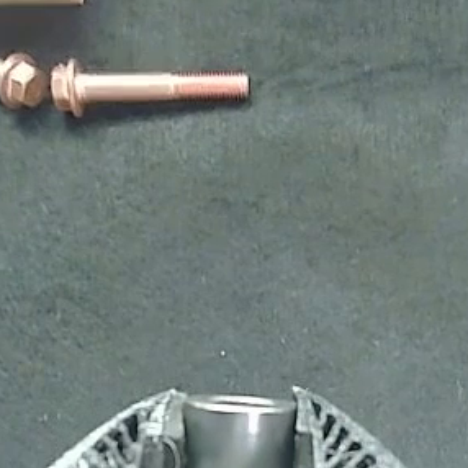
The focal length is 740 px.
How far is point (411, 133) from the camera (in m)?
0.288
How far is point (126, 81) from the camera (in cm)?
29.0
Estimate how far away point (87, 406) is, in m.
0.271
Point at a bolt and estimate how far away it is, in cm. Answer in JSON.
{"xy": [77, 89], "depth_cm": 28.9}
